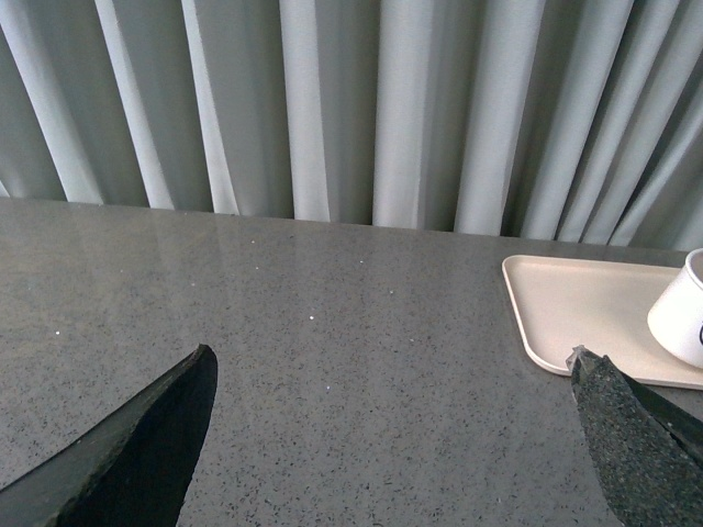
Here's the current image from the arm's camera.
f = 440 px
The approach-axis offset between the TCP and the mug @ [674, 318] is 0.246 m.
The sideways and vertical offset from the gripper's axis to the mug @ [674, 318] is 0.291 m to the right and 0.170 m down.
